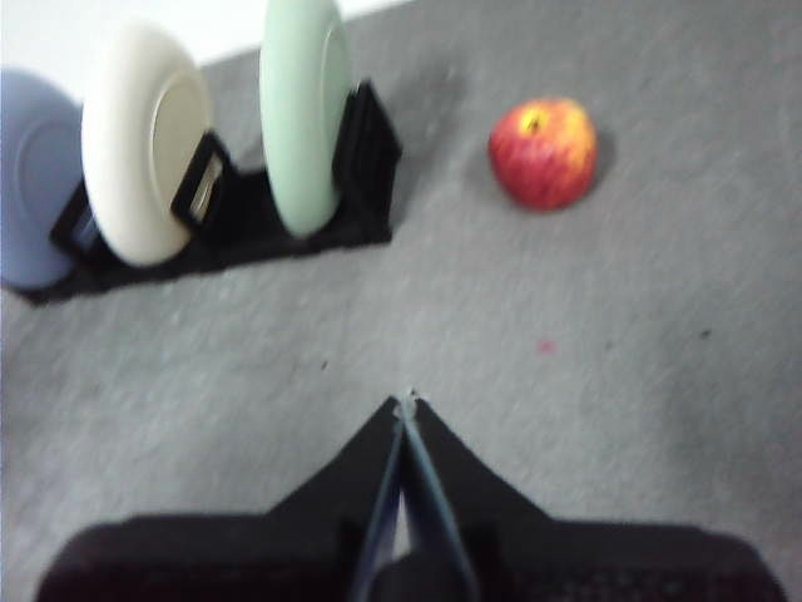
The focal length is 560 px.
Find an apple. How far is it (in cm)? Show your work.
Pixel: (541, 147)
Endpoints: (525, 103), (566, 205)
Size in the image = √((566 - 525)² + (205 - 103)²) = 110 px
Real size ≈ 7.7 cm
Depth = focal length × real size / size in the image = 560 × 7.7 / 110 = 39.2 cm
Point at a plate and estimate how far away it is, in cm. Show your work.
Pixel: (148, 103)
Endpoints: (120, 257), (163, 33)
Size in the image = √((163 - 120)² + (257 - 33)²) = 228 px
Real size ≈ 17.6 cm
Depth = focal length × real size / size in the image = 560 × 17.6 / 228 = 43.2 cm
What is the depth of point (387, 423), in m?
0.11
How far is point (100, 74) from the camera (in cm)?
37.9
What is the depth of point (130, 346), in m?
0.50
